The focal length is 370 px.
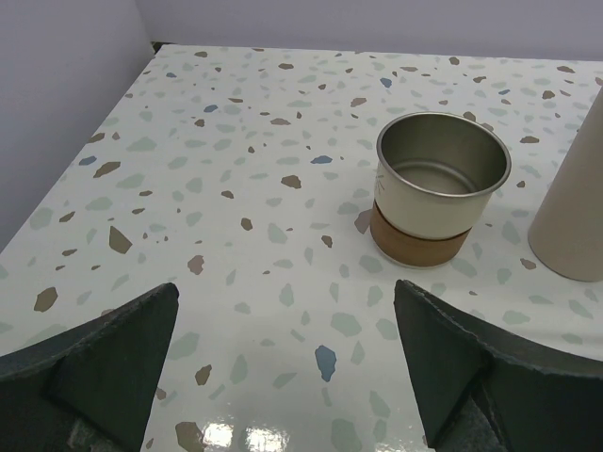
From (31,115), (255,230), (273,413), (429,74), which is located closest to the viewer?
(273,413)

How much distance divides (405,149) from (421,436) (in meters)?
0.179

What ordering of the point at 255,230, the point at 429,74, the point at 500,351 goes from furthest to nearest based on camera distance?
the point at 429,74 → the point at 255,230 → the point at 500,351

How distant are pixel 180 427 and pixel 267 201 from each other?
173 millimetres

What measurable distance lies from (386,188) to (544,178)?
18.7 cm

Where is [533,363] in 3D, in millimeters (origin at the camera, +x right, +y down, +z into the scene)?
(43, 26, 70)

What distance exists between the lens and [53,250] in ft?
0.910

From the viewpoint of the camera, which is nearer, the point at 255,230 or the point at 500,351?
the point at 500,351

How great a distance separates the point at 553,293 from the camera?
0.247 m

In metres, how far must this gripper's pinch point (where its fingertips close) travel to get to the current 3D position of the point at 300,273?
0.112

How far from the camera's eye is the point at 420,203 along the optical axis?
20.6 centimetres

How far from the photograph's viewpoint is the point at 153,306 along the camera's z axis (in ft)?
0.405

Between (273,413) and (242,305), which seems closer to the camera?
(273,413)

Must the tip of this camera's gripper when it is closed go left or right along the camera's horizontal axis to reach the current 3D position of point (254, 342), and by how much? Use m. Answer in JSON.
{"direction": "left", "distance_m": 0.025}

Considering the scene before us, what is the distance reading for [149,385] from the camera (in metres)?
0.119

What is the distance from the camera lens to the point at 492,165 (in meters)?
0.225

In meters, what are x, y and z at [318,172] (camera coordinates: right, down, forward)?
(0.010, -0.050, 0.326)

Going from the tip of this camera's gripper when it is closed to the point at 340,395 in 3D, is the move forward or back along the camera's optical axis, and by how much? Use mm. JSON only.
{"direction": "forward", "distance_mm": 60}

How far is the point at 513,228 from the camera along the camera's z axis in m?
0.283

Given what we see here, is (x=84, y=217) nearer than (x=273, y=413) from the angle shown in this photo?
No

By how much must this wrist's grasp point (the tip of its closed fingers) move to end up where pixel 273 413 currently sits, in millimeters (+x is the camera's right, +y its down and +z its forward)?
(-11, 79, 55)

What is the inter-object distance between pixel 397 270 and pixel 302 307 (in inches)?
2.84

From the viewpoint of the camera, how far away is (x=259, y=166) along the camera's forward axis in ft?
1.091

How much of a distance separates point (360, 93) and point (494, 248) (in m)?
0.227

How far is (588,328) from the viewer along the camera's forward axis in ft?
0.758

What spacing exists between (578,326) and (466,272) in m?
0.073

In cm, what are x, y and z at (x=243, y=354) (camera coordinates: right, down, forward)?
(-3.9, 7.7, 22.5)
